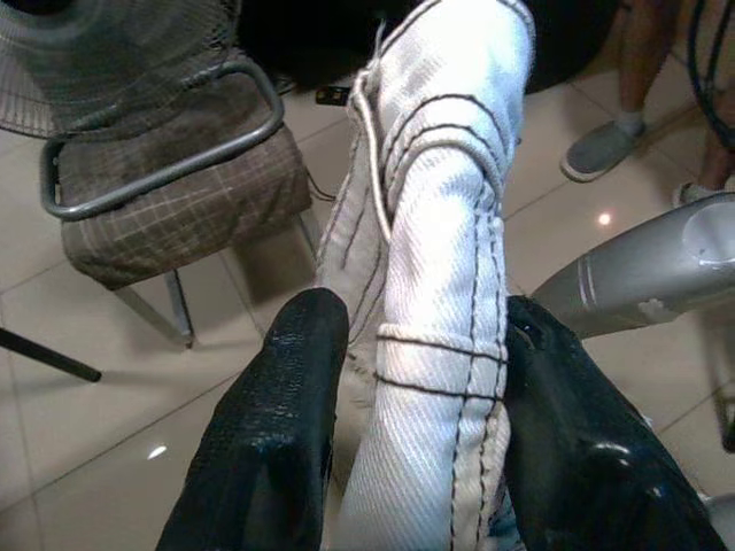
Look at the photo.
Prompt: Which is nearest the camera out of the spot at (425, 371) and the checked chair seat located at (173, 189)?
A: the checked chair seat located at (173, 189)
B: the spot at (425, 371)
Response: B

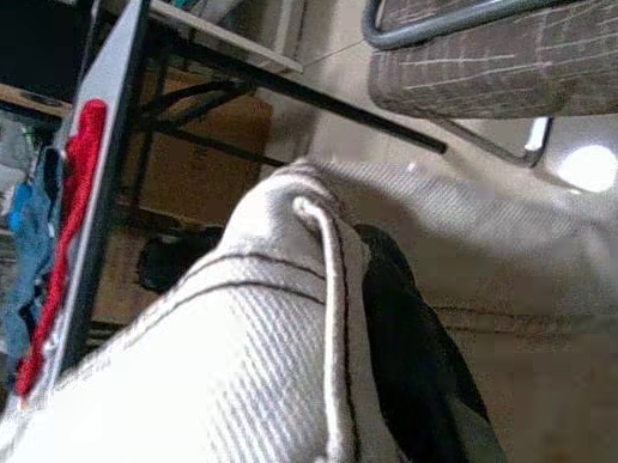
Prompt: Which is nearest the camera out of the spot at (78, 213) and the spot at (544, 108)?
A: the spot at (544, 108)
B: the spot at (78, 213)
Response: A

